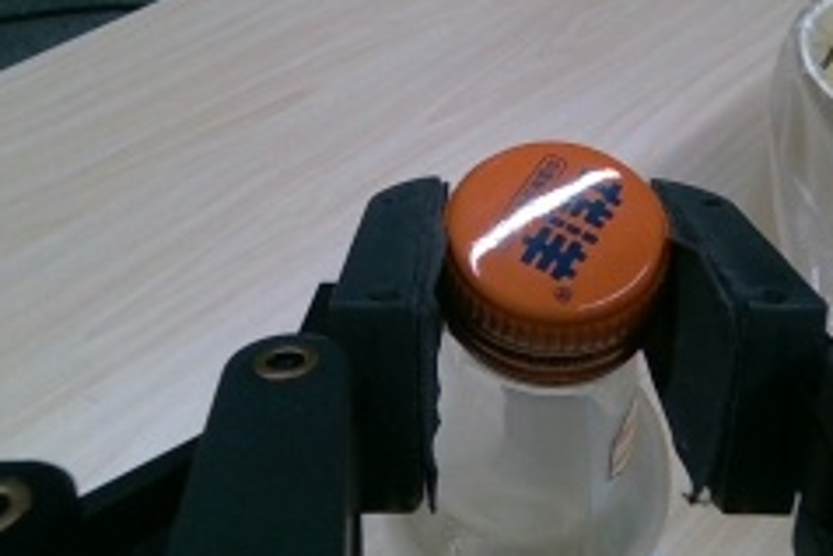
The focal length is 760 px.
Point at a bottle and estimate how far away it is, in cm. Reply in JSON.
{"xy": [530, 547], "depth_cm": 13.3}
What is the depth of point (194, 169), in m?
0.357
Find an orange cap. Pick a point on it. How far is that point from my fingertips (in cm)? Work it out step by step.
Where the fingertips would meet: pixel (551, 249), depth ≈ 11.2 cm
Orange cap: pixel (558, 222), depth ≈ 9.2 cm
Forward = object depth - fingertip depth = 9.2 - 11.2 = -2.0 cm
Right of the fingertips ≈ -0.1 cm
Down from the fingertips ≈ -0.5 cm
Distance = √(forward² + right² + down²) = √((-2.0)² + (-0.1)² + (-0.5)²) = 2.1 cm
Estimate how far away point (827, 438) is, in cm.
7.1
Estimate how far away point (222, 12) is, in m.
0.423
